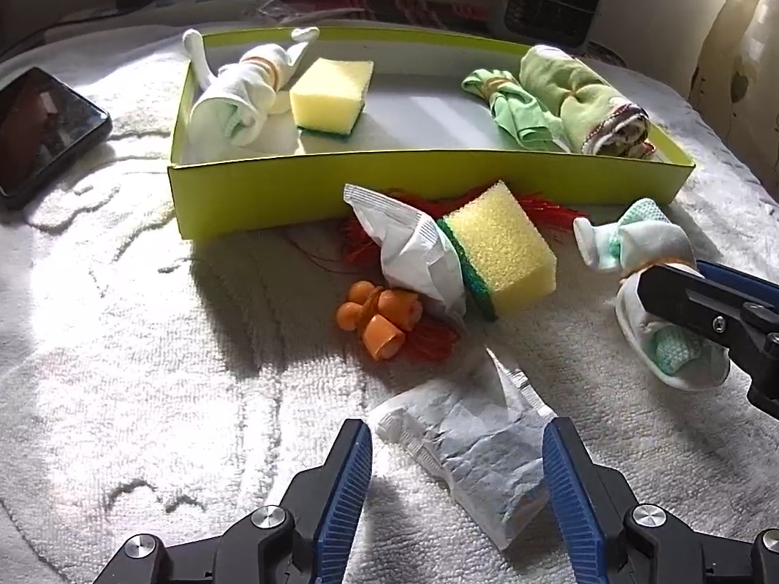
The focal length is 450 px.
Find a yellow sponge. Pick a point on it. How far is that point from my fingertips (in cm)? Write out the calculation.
Where the fingertips would meet: pixel (454, 431), depth ≈ 13.1 cm
Yellow sponge: pixel (506, 260), depth ≈ 14.4 cm
Forward = object depth − fingertip depth = 14.4 − 13.1 = 1.3 cm
Right of the fingertips ≈ 1.7 cm
Down from the fingertips ≈ -5.2 cm
Distance = √(forward² + right² + down²) = √(1.3² + 1.7² + (-5.2)²) = 5.6 cm
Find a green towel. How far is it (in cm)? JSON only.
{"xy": [519, 115], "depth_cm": 24.1}
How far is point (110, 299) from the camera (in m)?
0.13
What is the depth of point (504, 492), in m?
0.12
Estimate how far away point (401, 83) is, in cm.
26.3
